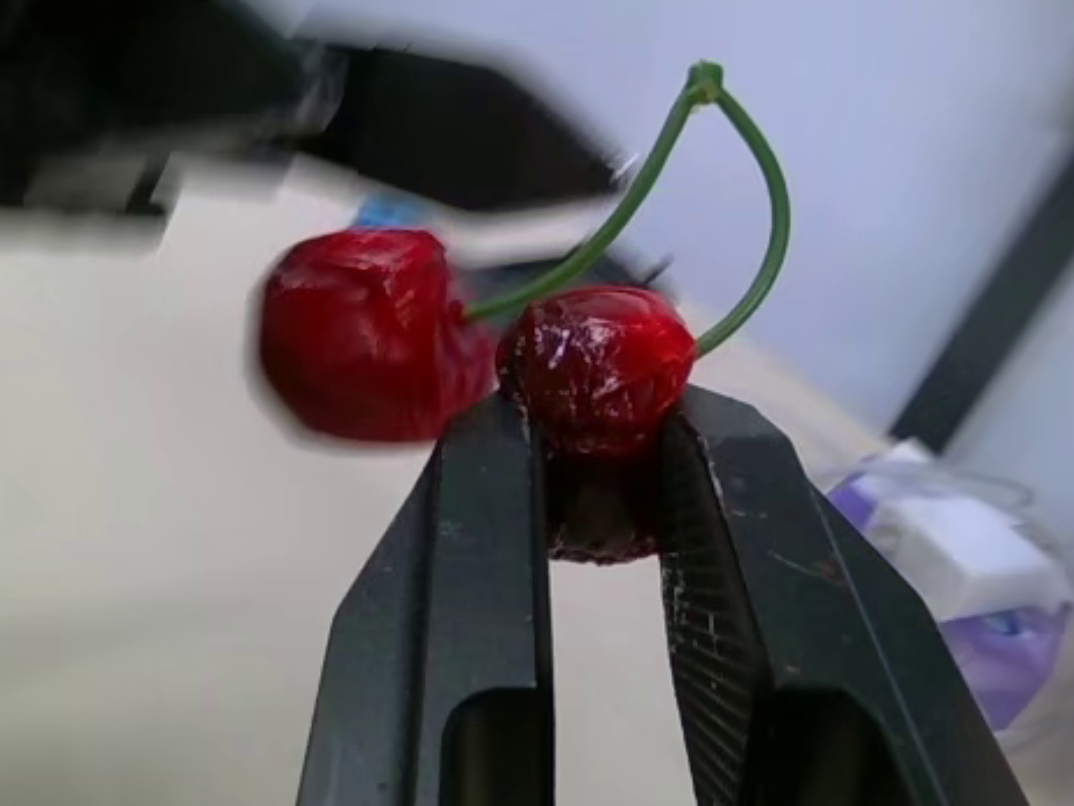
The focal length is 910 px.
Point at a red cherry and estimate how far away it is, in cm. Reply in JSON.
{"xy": [370, 349], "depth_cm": 9.3}
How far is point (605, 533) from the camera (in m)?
0.091
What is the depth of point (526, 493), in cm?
7.4
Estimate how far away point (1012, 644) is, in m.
0.409
